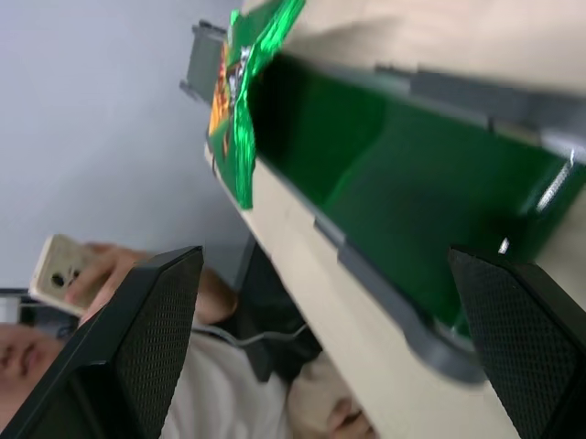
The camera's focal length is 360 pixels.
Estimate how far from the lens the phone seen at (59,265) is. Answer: About 0.369 m.
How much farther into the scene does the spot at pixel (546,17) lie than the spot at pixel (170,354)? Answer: About 0.112 m.
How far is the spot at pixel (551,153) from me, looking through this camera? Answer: About 0.112 m.
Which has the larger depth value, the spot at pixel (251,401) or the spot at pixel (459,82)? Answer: The spot at pixel (251,401).
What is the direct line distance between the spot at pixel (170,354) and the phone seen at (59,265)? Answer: About 0.363 m.
